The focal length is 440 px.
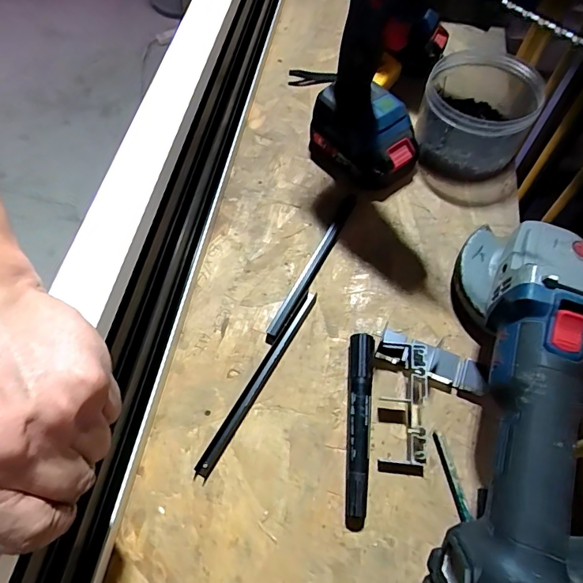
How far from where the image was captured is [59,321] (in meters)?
0.226

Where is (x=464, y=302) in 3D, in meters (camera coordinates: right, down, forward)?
(0.153, 0.009, 0.389)

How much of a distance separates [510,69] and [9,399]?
20.97 inches

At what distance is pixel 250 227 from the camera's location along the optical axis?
0.451m

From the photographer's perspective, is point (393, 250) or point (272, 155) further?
point (272, 155)

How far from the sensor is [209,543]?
1.045 ft

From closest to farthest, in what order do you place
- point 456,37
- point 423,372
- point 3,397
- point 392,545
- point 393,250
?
point 3,397 → point 392,545 → point 423,372 → point 393,250 → point 456,37

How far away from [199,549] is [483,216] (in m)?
0.396

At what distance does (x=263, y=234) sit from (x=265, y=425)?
190 mm

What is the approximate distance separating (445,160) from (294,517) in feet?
1.246

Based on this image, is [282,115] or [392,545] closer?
[392,545]

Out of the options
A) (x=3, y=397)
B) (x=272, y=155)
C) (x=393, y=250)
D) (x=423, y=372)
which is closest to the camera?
(x=3, y=397)

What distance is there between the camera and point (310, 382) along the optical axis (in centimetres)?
37.5

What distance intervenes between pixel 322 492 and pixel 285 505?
29 mm

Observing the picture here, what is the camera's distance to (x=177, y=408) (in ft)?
1.199

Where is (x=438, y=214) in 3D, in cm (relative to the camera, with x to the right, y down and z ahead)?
(15.2, -8.0, 45.7)

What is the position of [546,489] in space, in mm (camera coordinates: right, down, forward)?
(145, 113, 251)

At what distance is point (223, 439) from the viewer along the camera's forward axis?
0.353 metres

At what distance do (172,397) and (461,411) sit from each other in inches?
9.45

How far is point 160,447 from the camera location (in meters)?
0.351

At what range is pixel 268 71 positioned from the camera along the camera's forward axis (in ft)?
1.890

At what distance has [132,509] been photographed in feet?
1.079
